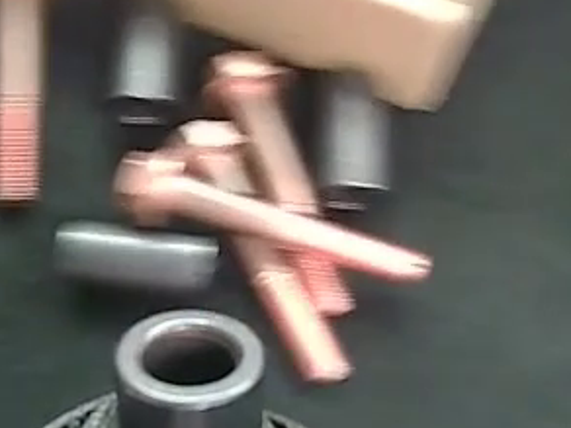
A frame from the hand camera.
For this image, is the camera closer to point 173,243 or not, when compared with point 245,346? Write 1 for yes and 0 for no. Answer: 0
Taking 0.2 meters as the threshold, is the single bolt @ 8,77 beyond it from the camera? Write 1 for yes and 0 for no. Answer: 1
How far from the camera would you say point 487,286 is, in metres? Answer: 0.237 meters
